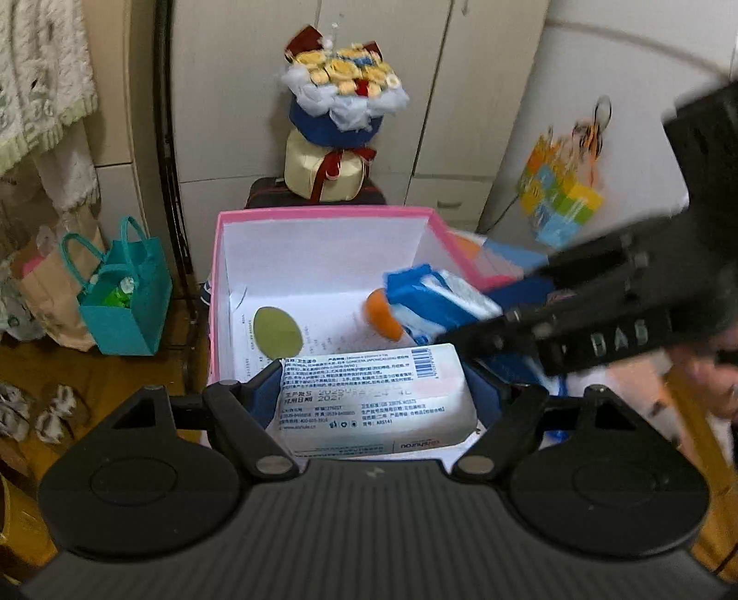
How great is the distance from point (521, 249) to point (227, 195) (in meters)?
0.774

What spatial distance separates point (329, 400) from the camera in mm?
129

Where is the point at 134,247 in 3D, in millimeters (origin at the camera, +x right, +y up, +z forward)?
(-679, 108, 811)

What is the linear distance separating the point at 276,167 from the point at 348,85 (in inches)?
15.85

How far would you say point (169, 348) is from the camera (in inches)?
36.30

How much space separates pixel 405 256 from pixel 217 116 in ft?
2.258

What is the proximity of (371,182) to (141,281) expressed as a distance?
0.678 metres

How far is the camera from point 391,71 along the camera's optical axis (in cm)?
62.3

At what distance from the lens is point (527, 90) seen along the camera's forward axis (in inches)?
37.75

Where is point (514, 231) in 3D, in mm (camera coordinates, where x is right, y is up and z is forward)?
(502, 189, 1136)

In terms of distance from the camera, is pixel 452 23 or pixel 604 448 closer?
pixel 604 448

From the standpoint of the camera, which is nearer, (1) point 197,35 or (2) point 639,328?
(2) point 639,328

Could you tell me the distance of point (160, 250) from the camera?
2.761 feet

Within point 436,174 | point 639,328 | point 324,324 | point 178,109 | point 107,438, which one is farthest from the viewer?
point 436,174

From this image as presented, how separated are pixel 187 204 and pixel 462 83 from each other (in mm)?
874

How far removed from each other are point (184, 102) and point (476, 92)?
2.706 ft

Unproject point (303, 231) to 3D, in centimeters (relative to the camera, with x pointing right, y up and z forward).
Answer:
(-6.3, 4.9, 30.7)

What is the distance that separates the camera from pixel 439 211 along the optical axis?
1.193 metres

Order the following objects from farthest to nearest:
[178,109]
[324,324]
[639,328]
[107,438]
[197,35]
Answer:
[178,109], [197,35], [324,324], [639,328], [107,438]

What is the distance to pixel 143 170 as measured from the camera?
34.15 inches

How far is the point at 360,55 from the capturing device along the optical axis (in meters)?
0.587

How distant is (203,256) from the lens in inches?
39.72

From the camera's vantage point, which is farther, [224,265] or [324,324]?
[324,324]
